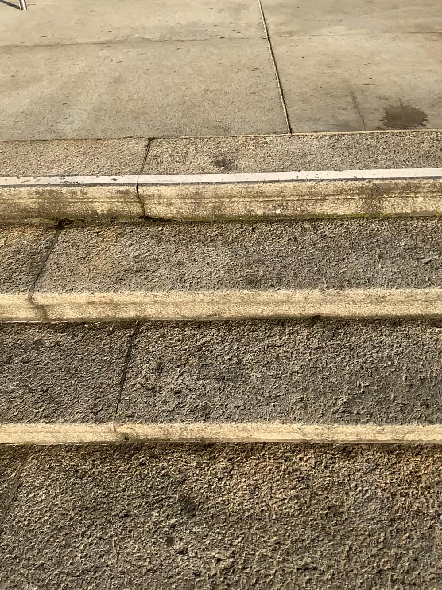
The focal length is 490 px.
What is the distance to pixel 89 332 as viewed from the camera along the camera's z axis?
53.6 inches

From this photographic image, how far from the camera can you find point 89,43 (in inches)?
115

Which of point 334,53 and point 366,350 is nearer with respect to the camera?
point 366,350

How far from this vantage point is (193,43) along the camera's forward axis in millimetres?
2789

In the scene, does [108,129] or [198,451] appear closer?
[198,451]

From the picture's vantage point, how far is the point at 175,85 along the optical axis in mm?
2176

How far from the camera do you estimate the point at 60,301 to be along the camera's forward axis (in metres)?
1.29

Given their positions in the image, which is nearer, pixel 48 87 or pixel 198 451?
pixel 198 451

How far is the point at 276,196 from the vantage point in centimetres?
145

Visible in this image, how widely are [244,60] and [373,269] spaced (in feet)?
5.37

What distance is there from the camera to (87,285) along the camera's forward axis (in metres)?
1.30

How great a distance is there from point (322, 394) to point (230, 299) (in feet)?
1.08

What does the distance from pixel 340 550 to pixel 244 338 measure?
0.54 meters

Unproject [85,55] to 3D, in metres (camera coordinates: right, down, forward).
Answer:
(-0.74, -1.28, 2.68)

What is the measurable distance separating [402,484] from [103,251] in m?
0.99

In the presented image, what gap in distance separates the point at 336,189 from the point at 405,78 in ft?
3.35

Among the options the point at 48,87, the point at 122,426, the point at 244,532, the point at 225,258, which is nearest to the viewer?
the point at 244,532

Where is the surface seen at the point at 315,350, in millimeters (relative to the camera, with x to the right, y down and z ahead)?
(249, 161, 1270)

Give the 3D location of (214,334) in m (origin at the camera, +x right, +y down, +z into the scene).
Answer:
(-0.02, 0.12, 1.33)

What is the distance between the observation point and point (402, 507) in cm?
108

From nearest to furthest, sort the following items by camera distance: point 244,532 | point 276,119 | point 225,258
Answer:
point 244,532, point 225,258, point 276,119

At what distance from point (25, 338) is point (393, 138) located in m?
1.31

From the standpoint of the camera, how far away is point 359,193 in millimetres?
1443
